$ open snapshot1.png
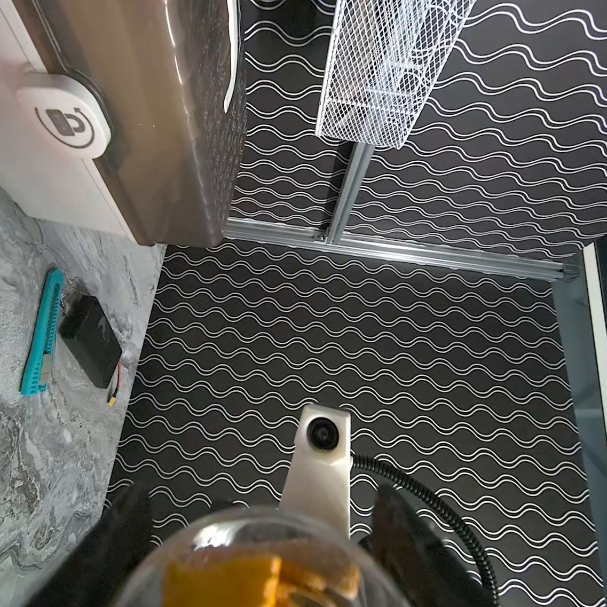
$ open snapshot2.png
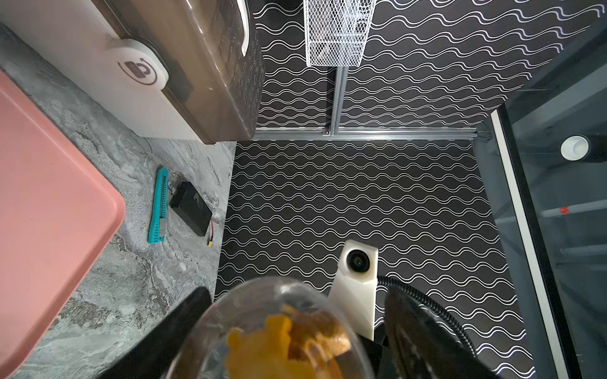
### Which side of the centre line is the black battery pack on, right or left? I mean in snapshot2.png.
left

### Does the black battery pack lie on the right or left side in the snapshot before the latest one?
left

